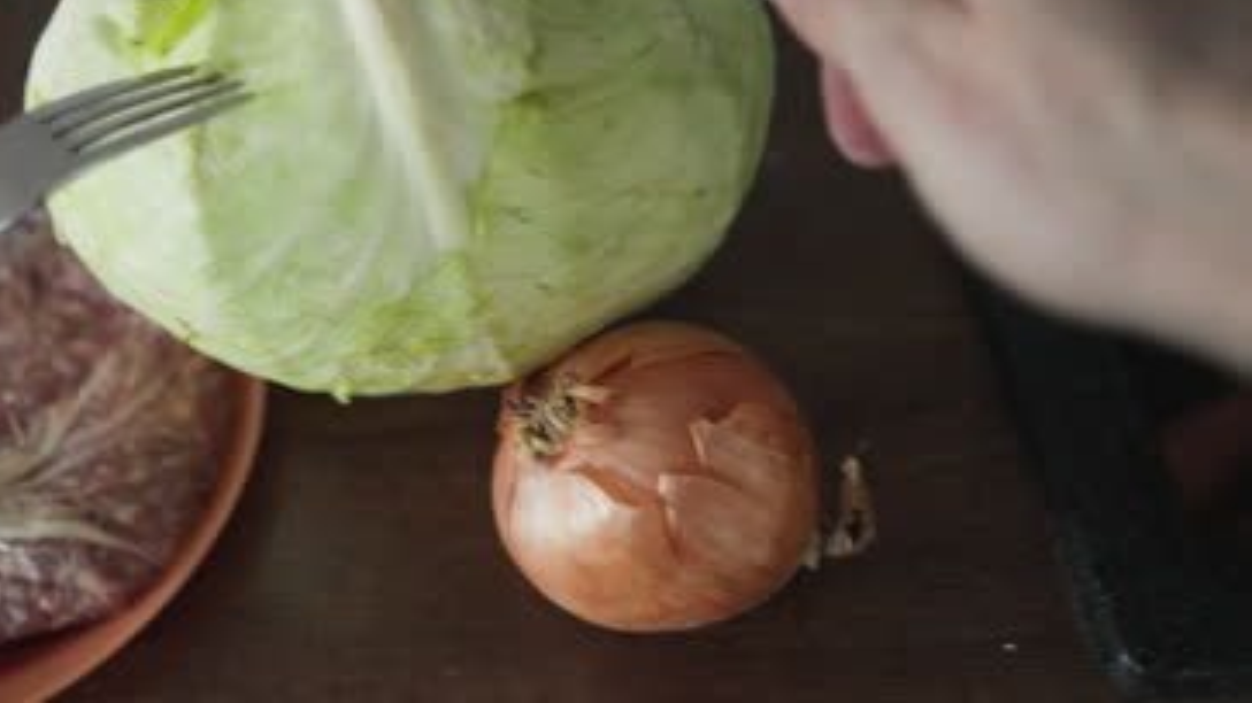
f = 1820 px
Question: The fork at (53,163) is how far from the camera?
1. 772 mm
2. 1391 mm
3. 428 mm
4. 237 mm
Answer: 3

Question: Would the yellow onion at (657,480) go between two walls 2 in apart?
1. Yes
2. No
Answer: 2

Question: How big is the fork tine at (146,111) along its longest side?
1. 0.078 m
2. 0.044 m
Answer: 2

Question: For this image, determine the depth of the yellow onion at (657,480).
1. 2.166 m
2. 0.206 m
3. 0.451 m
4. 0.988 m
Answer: 3

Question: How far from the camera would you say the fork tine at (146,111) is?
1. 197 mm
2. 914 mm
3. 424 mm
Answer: 3

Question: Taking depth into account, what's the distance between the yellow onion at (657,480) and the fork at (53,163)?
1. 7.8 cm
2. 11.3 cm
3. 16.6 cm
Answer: 3

